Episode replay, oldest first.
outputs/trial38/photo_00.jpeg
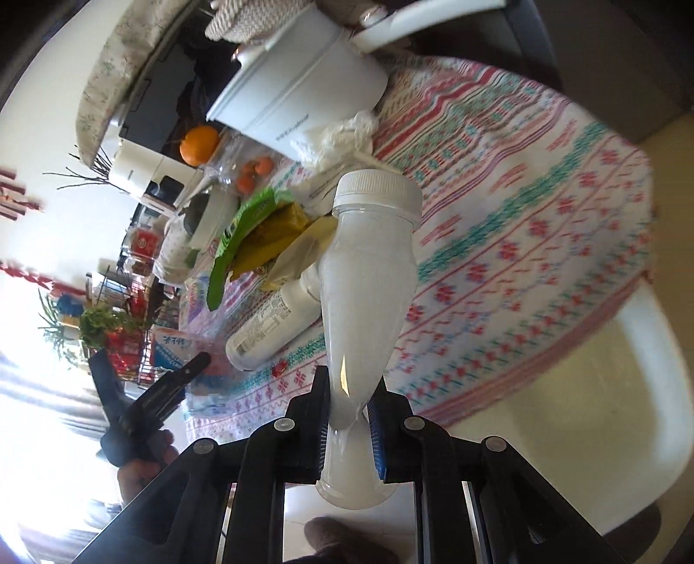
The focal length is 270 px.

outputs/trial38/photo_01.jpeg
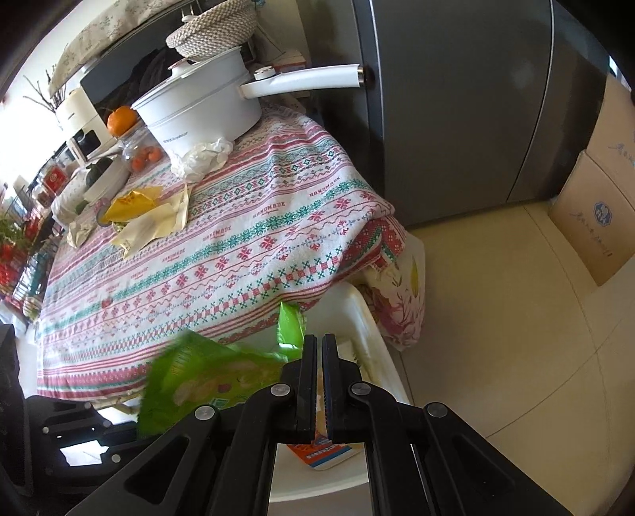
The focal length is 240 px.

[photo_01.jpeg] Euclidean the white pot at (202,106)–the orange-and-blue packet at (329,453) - 540 mm
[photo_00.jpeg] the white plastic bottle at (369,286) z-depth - 96 mm
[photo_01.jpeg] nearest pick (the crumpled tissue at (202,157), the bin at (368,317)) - the bin
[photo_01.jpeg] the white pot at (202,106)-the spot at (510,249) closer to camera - the white pot at (202,106)
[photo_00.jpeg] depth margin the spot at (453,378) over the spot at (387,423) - 82 mm
